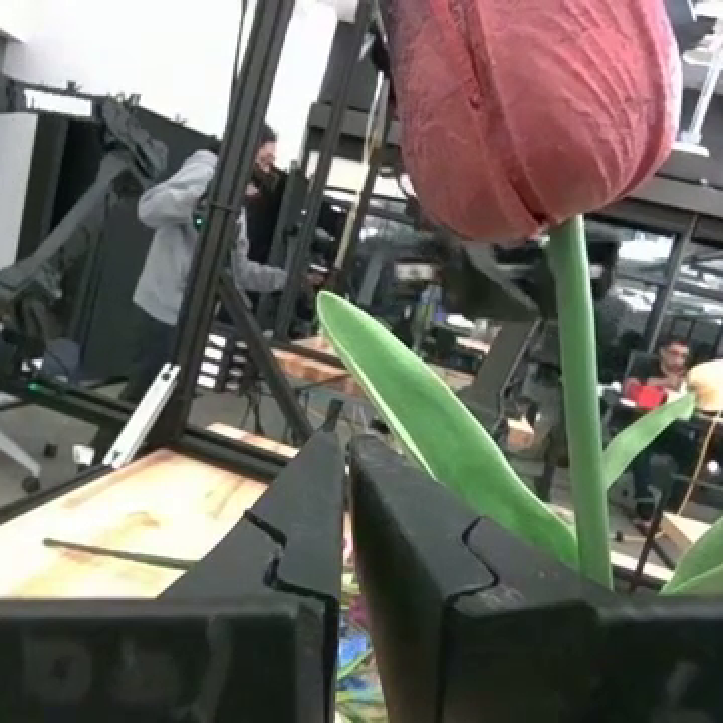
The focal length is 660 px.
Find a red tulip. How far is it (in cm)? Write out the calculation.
Location: (535, 79)
Edges: (402, 120), (675, 120)
Size in pixels = 675 - 402 = 273 px
True size ≈ 3.3 cm
Distance from the camera = focal length * true size / size in pixels = 660 * 3.3 / 273 = 8.0 cm
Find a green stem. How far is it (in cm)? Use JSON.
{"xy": [567, 250], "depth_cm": 9.4}
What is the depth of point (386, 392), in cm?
11.0
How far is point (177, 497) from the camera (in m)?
0.685
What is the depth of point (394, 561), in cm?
7.4
